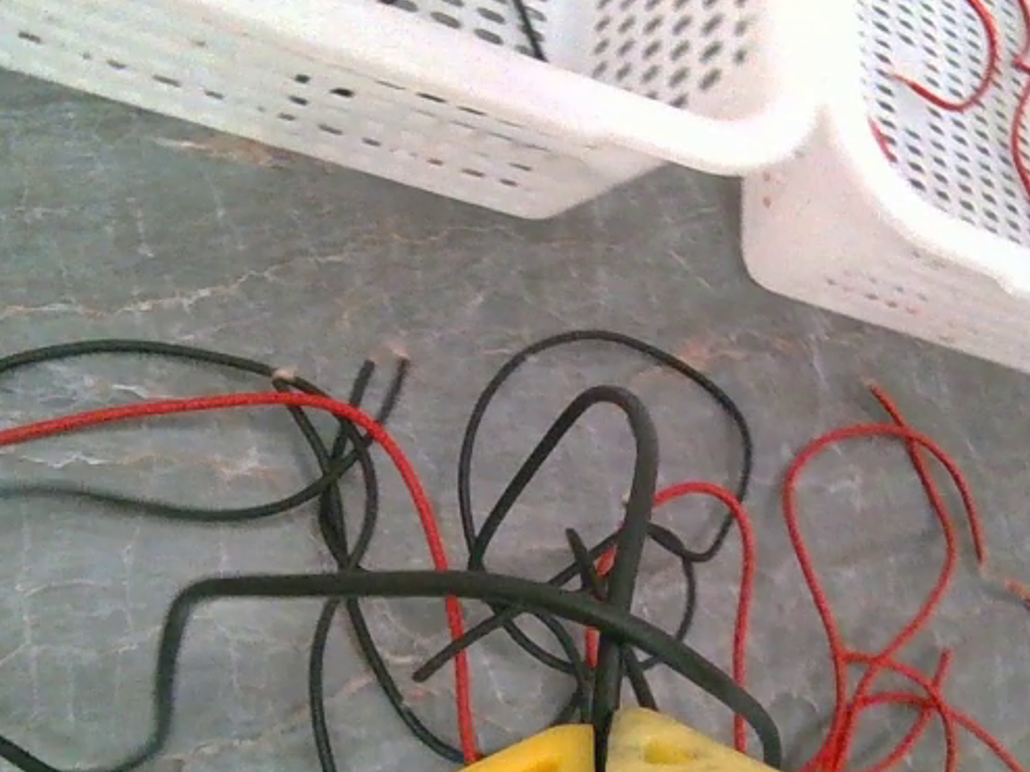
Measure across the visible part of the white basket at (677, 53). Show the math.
Real size ≈ 20.6 cm
Opposite edges: (65, 85), (810, 85)
Apparent size = 810 - 65 = 745 px
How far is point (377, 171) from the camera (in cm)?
25.6
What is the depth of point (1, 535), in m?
0.202
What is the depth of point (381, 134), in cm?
22.5
